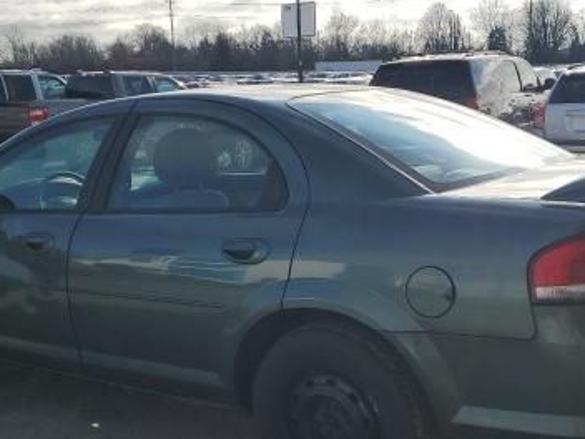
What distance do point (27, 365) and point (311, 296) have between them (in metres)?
1.85

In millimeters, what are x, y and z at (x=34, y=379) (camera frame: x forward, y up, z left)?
(5085, -898, 1447)

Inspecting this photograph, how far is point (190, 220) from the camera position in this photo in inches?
145

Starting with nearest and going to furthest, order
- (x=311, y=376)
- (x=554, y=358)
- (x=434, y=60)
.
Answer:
(x=554, y=358) → (x=311, y=376) → (x=434, y=60)

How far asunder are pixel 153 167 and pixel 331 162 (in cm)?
94

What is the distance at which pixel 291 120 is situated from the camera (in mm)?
3585

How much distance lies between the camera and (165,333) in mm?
3720

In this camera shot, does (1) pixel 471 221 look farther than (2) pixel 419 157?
No

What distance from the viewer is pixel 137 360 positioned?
387cm

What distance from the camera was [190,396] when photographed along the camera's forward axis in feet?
12.4

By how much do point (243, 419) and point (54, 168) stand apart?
1.50 meters

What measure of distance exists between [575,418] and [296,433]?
1065 millimetres

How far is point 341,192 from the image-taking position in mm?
3309

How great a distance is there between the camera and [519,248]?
285 centimetres

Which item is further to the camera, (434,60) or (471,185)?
(434,60)

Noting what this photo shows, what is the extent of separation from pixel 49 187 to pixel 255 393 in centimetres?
156

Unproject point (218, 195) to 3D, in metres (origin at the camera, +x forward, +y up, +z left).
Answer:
(3.70, 0.10, 0.30)

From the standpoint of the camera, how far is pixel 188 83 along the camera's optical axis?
878 inches

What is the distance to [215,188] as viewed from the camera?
12.3 ft

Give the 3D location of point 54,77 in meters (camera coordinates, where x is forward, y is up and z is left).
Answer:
(20.80, 3.16, 5.33)

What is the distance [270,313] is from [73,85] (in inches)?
669

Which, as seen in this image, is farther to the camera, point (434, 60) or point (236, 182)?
point (434, 60)

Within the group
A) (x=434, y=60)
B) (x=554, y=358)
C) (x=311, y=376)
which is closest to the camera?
(x=554, y=358)
